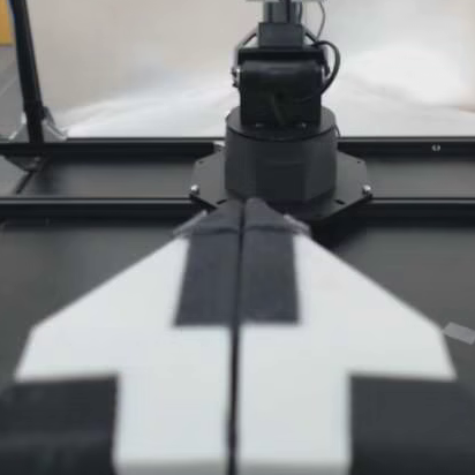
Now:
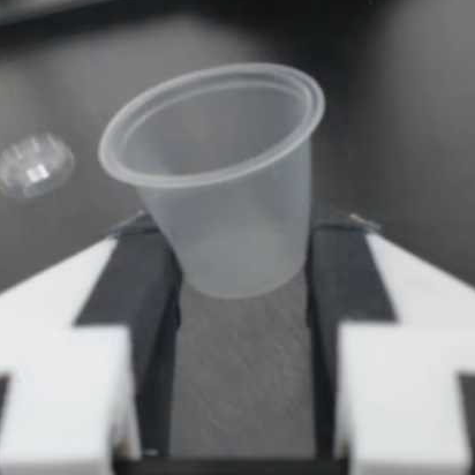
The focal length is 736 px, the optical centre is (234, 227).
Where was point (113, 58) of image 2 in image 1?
[140, 256]
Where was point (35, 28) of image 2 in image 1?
[79, 216]
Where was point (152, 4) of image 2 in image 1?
[169, 215]
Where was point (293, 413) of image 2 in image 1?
out of view
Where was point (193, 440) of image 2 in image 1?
out of view
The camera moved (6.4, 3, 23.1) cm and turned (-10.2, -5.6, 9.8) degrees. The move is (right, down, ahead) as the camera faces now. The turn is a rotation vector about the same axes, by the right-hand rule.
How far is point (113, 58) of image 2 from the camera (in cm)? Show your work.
In image 1: (140, 256)
Lens distortion: small
Without the rotation = (140, 256) rotated by (10.2, 5.6, -9.8) degrees = (207, 135)
Shift in x = 207 - 113 = 94 px
Pixels from centre = 207 - 234 = -27 px
Depth = (focal length * move right - pixels from centre * move ahead) / shift = (736 * 6.4 - (-27) * 23.1) / 94 = (4710.4 - (-623.7)) / 94 = 5334.1 / 94 = 56.7 cm
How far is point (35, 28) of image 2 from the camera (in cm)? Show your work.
In image 1: (79, 216)
Lens distortion: small
Without the rotation = (79, 216) rotated by (10.2, 5.6, -9.8) degrees = (140, 106)
Shift in x = 140 - 35 = 105 px
Pixels from centre = 140 - 234 = -94 px
Depth = (focal length * move right - pixels from centre * move ahead) / shift = (736 * 6.4 - (-94) * 23.1) / 105 = (4710.4 - (-2171.4)) / 105 = 6881.8 / 105 = 65.5 cm
